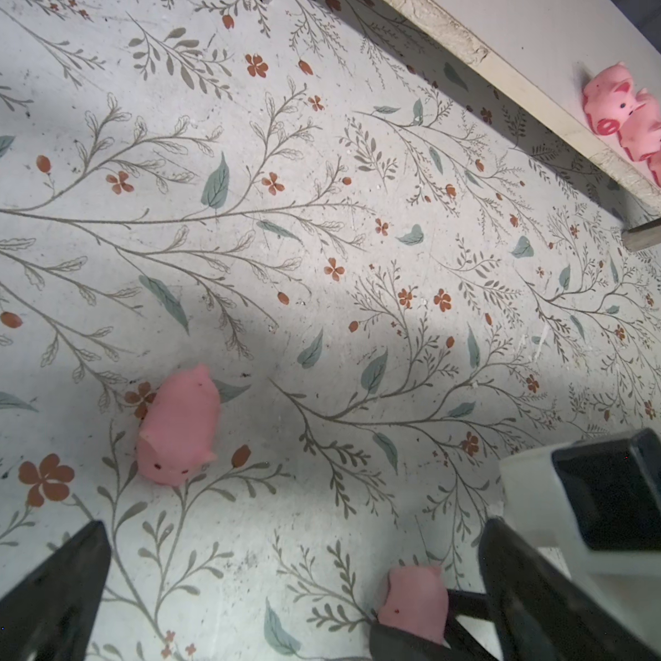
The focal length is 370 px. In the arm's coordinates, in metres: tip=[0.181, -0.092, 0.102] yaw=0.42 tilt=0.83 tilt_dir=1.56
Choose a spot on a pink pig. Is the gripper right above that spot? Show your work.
Pink pig: at (177, 433)
Going straight down, the gripper lands at: (206, 496)
Offset right in the picture: about -0.020 m
Offset up in the picture: about 0.026 m
Picture right, in the arm's axes = (cos(yaw), sin(yaw)) = (cos(0.42), sin(0.42)) = (0.913, 0.408)
Picture up, in the arm's axes = (-sin(yaw), cos(yaw)) = (-0.408, 0.913)
Move = offset right * picture right + offset up * picture up = -0.020 * (0.913, 0.408) + 0.026 * (-0.408, 0.913) = (-0.029, 0.016) m
Goal = tip + move = (0.181, -0.092) + (-0.029, 0.016) = (0.152, -0.076) m
Distance to move = sqrt((-0.029)^2 + 0.016^2) = 0.033 m
Lined up (within 0.02 m)? 0.033 >= 0.02, so no
